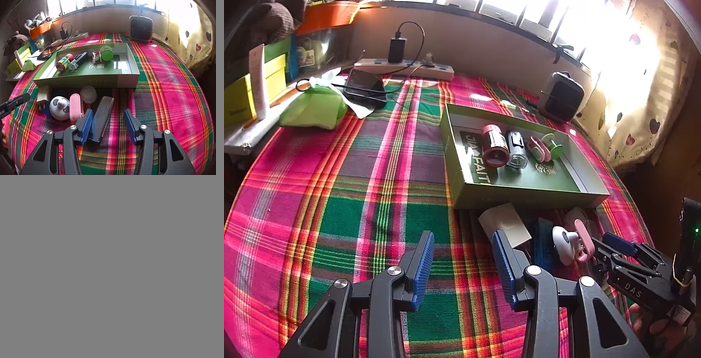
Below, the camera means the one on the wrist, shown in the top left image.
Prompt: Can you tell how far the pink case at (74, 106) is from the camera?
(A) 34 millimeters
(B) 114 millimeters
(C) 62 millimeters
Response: (B)

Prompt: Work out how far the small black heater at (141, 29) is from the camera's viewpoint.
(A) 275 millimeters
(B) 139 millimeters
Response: (A)

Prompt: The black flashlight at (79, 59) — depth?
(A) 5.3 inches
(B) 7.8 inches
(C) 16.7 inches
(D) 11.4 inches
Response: (B)

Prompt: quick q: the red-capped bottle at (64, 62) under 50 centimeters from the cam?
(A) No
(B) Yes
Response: (B)

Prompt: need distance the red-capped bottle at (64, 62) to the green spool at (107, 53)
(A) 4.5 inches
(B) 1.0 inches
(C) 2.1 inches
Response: (A)

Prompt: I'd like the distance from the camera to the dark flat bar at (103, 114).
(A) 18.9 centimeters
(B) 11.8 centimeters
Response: (B)

